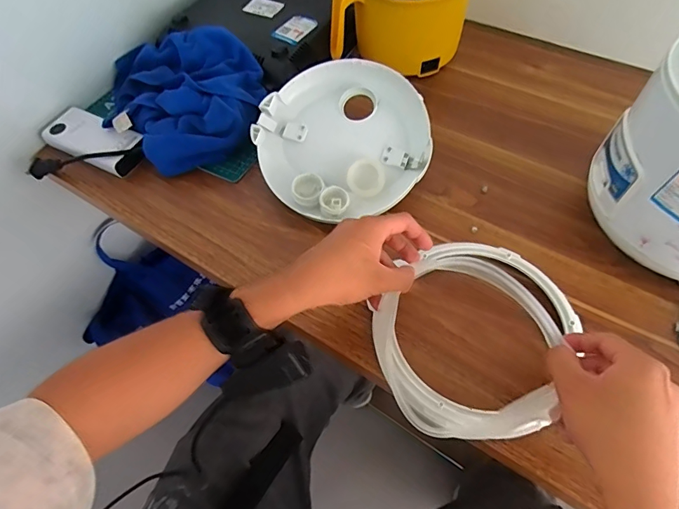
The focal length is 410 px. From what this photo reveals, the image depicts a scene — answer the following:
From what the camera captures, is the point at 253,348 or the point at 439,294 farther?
the point at 439,294

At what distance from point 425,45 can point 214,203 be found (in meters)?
0.369

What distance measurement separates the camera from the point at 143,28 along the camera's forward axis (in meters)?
0.638

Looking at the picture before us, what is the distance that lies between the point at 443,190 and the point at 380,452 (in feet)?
2.555

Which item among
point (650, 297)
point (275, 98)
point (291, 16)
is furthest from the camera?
point (291, 16)

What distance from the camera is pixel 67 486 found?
27.7 cm

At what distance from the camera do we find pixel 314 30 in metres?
0.616

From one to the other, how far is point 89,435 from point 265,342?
0.486ft

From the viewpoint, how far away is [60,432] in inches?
11.64

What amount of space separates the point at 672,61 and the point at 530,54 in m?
0.333

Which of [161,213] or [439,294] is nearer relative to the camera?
[439,294]

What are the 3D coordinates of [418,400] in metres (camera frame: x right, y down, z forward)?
(0.071, 0.131, 0.368)

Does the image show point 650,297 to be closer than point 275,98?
Yes

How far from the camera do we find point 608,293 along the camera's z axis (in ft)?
1.426

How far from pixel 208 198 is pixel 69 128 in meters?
0.238

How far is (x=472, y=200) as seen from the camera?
50.7 centimetres

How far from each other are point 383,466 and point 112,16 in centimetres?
105.3

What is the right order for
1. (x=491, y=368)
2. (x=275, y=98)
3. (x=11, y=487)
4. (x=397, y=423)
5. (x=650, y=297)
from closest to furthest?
(x=11, y=487), (x=491, y=368), (x=650, y=297), (x=275, y=98), (x=397, y=423)

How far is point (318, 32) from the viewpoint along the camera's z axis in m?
0.620

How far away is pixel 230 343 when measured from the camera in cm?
31.5

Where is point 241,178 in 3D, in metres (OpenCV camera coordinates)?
(-0.129, -0.100, 0.540)

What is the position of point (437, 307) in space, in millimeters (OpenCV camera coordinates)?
(102, 55, 431)

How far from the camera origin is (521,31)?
26.37 inches
